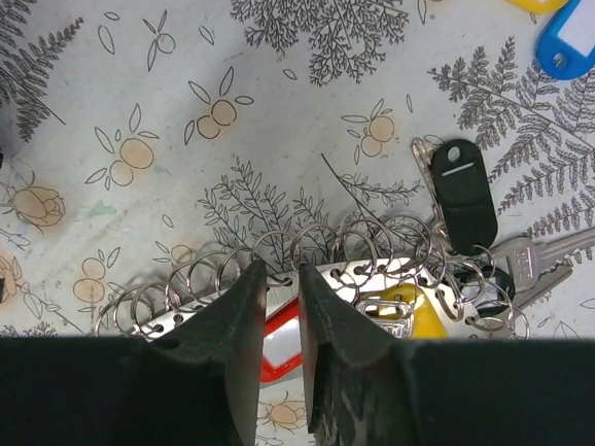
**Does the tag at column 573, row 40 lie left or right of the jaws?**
right

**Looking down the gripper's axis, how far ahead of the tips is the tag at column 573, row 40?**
I'd say 2.6 inches.

